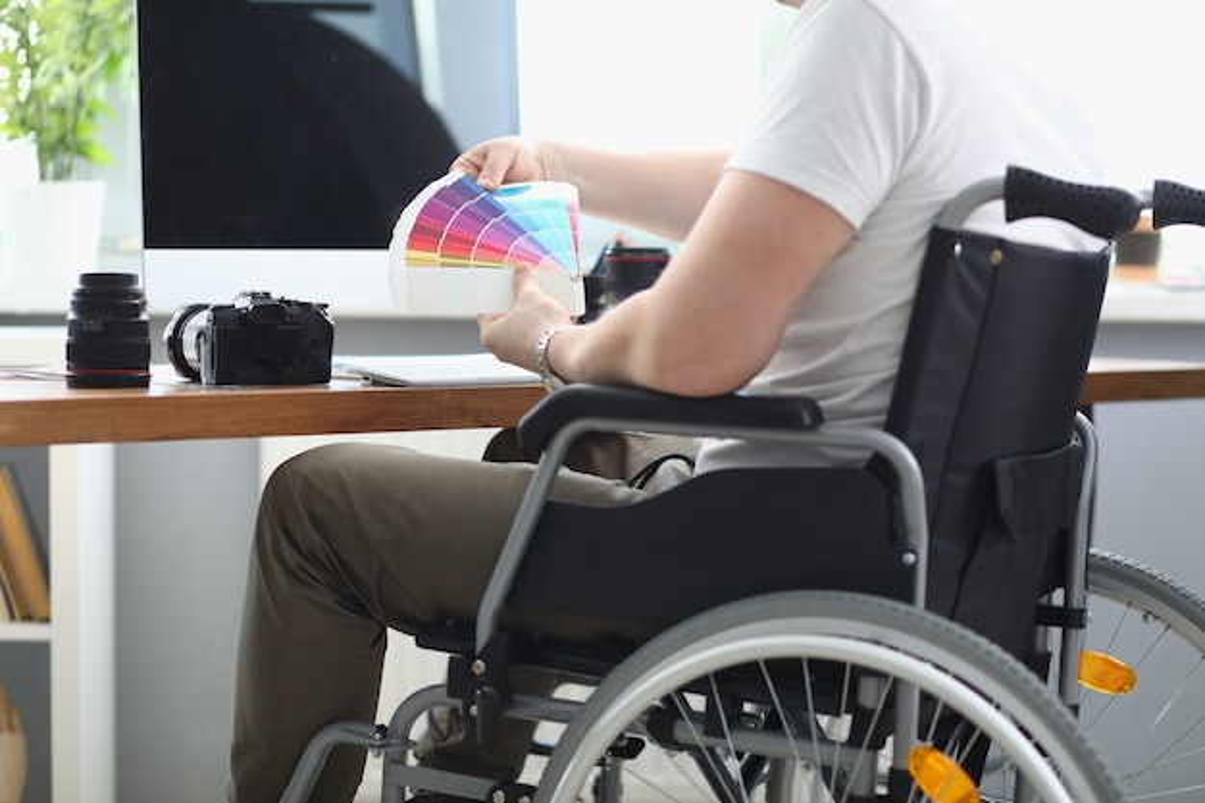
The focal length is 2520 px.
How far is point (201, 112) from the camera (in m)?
3.146
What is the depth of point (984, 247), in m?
2.308
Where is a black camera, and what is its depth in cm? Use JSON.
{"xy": [253, 341], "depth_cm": 266.9}
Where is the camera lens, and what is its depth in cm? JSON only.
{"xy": [108, 332], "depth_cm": 261.2}
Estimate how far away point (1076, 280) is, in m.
2.410
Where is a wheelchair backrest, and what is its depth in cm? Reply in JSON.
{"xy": [996, 416], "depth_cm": 237.4}
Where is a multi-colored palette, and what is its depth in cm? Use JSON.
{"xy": [484, 245], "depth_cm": 280.1}
